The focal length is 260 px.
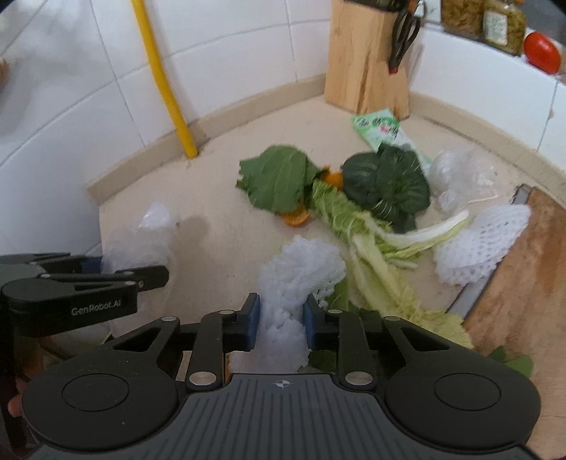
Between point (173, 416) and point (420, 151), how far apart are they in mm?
394

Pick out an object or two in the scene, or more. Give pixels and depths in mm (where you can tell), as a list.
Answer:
- white foam fruit net (297,272)
- green wrapper (382,131): 346 mm
- green leaf (276,177): 280 mm
- wooden cutting board (524,272)

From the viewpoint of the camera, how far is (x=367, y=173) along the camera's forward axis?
0.769 feet

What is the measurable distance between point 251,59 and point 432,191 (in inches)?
14.99

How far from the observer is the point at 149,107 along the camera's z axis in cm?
34.7

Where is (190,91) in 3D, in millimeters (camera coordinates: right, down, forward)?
(-155, -251, 373)

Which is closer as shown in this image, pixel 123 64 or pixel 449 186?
pixel 449 186

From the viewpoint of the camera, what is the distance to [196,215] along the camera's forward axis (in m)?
0.307

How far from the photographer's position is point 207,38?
1.070ft

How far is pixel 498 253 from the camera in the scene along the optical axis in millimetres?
168

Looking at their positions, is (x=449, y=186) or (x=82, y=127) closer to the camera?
(x=449, y=186)

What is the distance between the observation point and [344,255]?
23.7 centimetres

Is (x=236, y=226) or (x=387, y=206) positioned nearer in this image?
(x=387, y=206)

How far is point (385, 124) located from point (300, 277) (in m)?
0.329

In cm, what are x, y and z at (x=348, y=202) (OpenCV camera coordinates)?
(6.7, -4.0, 25.8)

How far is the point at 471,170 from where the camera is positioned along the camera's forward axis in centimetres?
20.0

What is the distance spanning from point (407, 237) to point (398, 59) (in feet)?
1.001

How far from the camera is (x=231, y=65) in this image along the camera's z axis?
0.383 metres
